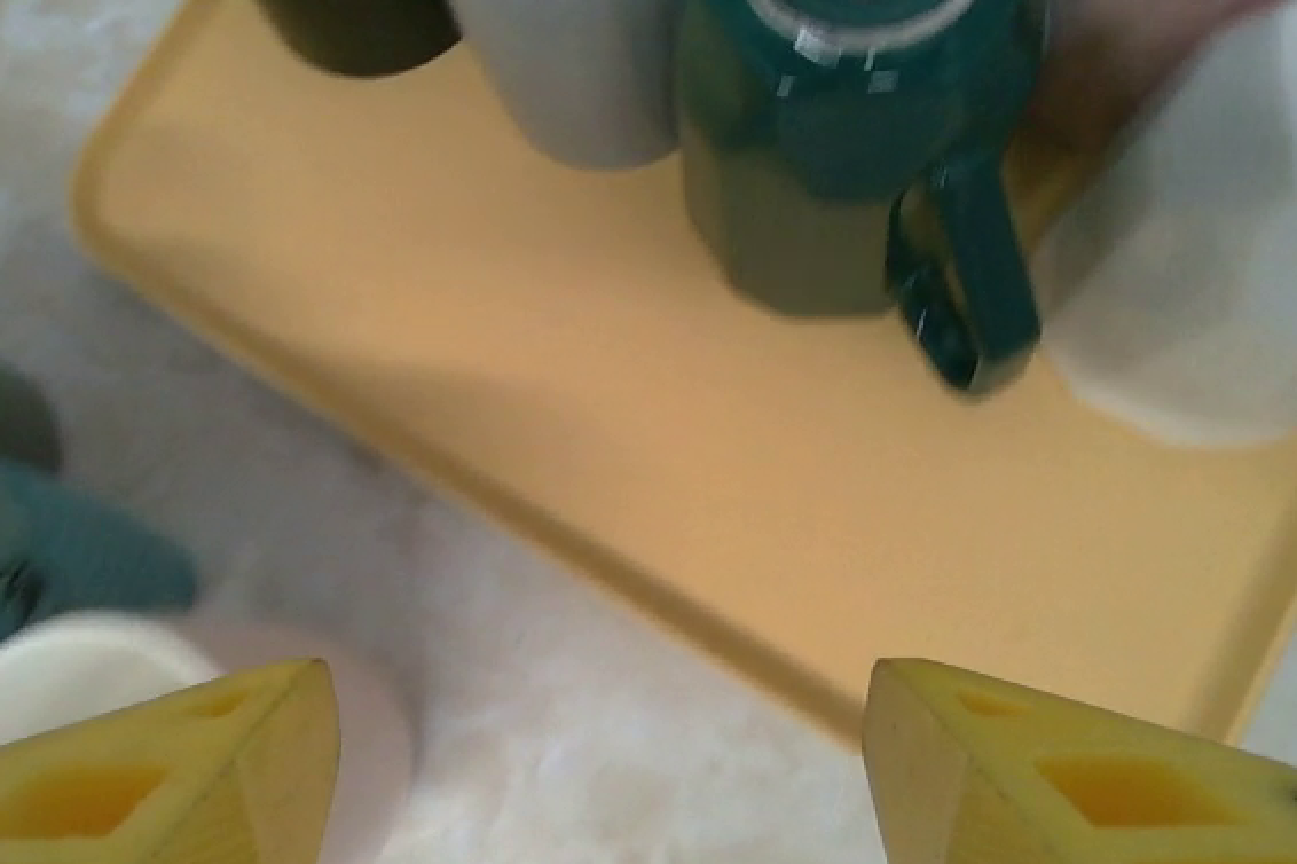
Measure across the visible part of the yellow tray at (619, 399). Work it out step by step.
Actual size ≈ 38.4 cm
Edges: (85, 146), (1268, 673)
Size in the image = √((1268 - 85)² + (673 - 146)²) = 1295 px
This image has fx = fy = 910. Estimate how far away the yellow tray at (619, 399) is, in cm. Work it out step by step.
Depth = focal length × actual size / size in the image = 910 × 38.4 / 1295 = 27.0 cm
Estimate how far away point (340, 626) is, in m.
0.268
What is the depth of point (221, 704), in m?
0.080
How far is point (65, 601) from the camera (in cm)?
21.0
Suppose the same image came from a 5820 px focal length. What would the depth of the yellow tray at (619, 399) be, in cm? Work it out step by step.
Depth = focal length × actual size / size in the image = 5820 × 38.4 / 1295 = 172.6 cm
